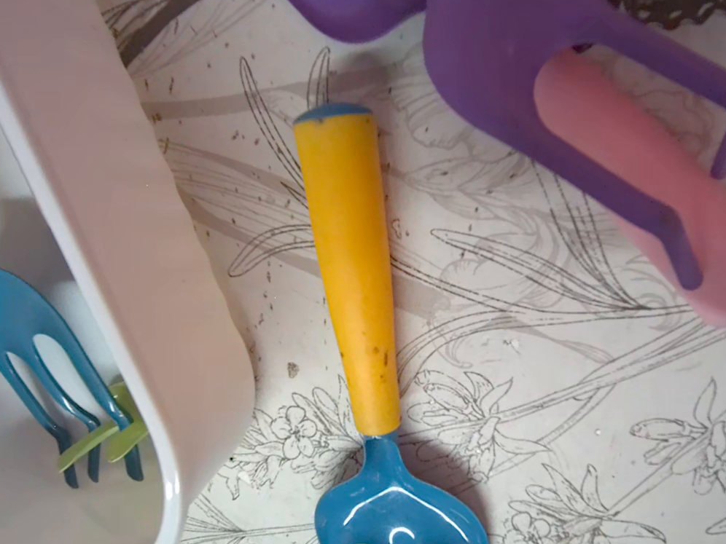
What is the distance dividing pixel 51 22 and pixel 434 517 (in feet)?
0.625

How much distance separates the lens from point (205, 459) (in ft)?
0.499

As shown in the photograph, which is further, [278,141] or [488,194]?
[278,141]

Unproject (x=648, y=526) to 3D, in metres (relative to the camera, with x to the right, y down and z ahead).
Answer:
(0.102, 0.085, 0.160)

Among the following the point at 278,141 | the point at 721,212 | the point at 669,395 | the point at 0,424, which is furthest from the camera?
the point at 0,424

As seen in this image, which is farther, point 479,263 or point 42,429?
point 42,429

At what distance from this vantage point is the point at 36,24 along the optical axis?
0.147 meters

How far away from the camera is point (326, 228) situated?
156 millimetres

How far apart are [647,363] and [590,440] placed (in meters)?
0.032

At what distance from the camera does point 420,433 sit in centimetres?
18.4

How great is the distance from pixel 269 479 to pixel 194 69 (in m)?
0.154

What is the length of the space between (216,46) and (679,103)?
0.148 m

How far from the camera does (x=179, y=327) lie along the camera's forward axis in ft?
0.515

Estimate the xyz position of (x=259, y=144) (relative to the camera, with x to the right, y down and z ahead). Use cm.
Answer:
(-3.6, -4.1, 18.4)

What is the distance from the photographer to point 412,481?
0.175 m

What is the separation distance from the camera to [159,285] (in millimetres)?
154

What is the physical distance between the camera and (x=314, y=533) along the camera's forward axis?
209 mm

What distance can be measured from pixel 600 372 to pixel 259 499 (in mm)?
153

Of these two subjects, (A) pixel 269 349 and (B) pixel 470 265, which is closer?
(B) pixel 470 265

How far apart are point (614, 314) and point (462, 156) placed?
0.224 ft

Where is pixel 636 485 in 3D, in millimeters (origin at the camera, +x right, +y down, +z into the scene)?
(96, 70, 159)

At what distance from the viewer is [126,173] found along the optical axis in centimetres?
15.9

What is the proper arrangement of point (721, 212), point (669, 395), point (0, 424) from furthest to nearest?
point (0, 424) → point (669, 395) → point (721, 212)
